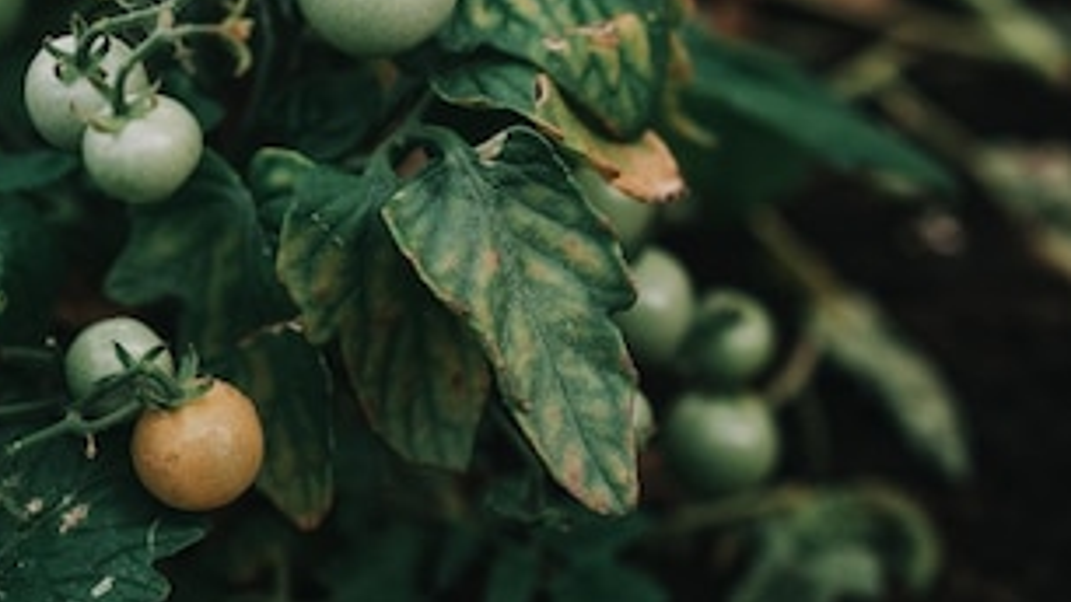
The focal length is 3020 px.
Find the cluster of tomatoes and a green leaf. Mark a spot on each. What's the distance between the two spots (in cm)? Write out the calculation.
Cluster of tomatoes: pixel (698, 362), depth ≈ 58.7 cm
Green leaf: pixel (533, 299), depth ≈ 46.6 cm
Difference in the image plane ≈ 4.4 cm
Depth difference = 58.7 - 46.6 = 12.1 cm
Distance = sqrt(difference in the image plane^2 + depth difference^2) = sqrt(4.4^2 + 12.1^2) = 12.9 cm
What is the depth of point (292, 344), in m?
0.494
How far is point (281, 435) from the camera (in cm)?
49.3
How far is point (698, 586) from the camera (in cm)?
62.4
